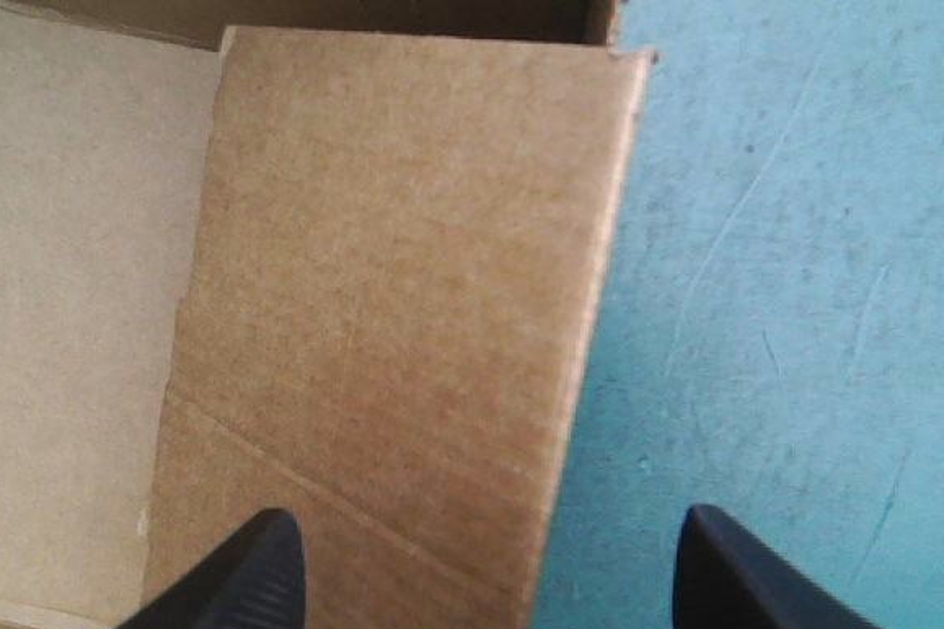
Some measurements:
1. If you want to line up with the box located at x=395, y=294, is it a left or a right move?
Left
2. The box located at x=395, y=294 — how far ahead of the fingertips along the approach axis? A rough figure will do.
1 in
